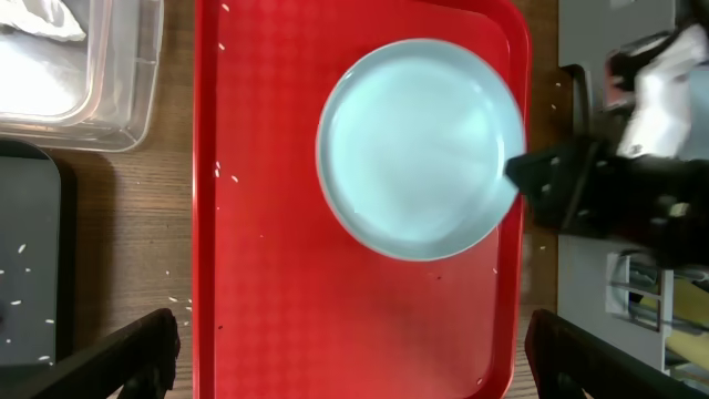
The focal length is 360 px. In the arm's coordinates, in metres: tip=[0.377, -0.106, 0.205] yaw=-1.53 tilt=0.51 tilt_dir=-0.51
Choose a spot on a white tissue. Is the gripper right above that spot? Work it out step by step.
White tissue: at (40, 17)
Spot straight below the gripper: (282, 233)
Gap right in the image ≈ -0.155 m
Gap up in the image ≈ 0.145 m
Image right, in the arm's axes = (cos(yaw), sin(yaw)) = (cos(-1.53), sin(-1.53)) = (0.041, -0.999)
Image up, in the arm's axes = (-sin(yaw), cos(yaw)) = (0.999, 0.041)
Move = gap right · image right + gap up · image up = -0.155 · (0.041, -0.999) + 0.145 · (0.999, 0.041) = (0.138, 0.161) m
New position = tip + move = (0.377, -0.106) + (0.138, 0.161) = (0.515, 0.055) m
Length of the move = √(0.138² + 0.161²) = 0.212 m
Lined up (within 0.02 m)? 0.212 ≥ 0.02, so no
